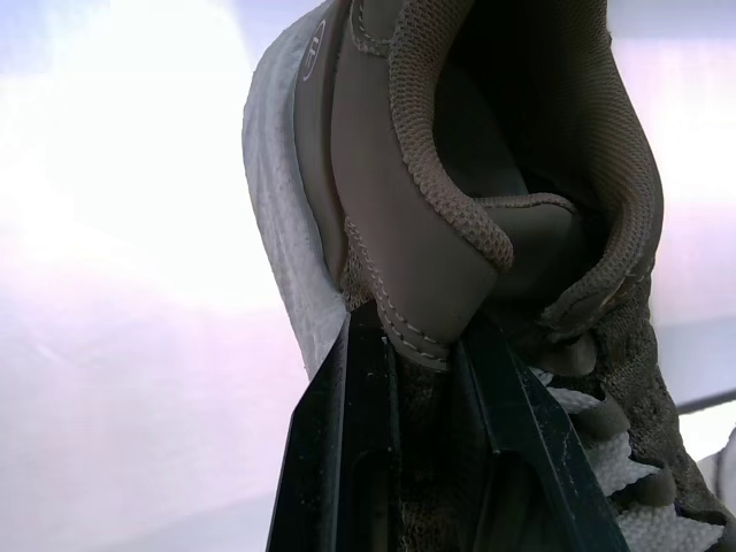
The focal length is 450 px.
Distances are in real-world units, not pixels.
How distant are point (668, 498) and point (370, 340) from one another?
71 mm

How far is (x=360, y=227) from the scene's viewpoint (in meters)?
0.08

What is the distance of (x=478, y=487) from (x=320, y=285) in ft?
0.20

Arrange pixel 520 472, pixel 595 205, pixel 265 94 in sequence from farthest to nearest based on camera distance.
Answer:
pixel 265 94 → pixel 595 205 → pixel 520 472

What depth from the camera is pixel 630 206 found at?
3.18 inches

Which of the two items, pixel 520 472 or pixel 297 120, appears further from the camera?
pixel 297 120

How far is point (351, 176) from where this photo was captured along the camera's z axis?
3.25 inches

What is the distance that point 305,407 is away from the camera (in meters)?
0.07

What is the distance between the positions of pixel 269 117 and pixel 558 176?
7.3 centimetres

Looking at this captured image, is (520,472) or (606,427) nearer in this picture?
(520,472)

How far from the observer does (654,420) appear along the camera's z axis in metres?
0.09

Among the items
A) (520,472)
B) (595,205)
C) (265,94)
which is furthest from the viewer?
(265,94)

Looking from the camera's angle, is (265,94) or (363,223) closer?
(363,223)

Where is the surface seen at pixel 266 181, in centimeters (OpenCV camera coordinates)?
(-2.8, -2.5, 12.1)

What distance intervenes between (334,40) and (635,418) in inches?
3.76

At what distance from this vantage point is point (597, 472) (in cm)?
8.9

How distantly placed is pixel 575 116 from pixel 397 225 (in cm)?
4.7

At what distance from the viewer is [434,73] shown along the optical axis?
0.232ft

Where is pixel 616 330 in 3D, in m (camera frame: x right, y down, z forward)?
(0.046, 0.011, 0.086)

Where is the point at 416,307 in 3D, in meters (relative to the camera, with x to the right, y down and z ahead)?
(0.007, 0.005, 0.071)

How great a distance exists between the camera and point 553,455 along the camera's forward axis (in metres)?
0.06

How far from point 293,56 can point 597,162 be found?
7.7cm

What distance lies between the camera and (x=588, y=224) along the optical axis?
0.09m
